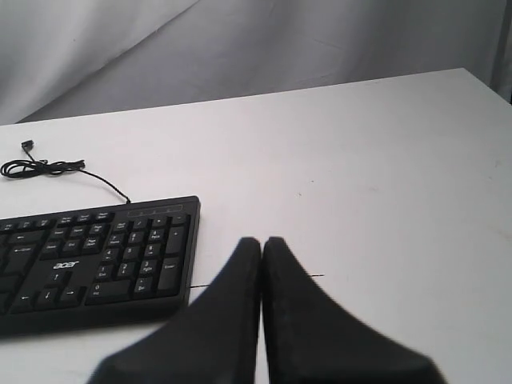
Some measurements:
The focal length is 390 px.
TCP approach offset of the keyboard near (96, 260) (m) = 0.209
left or right from the gripper to the keyboard near (96, 260) = left
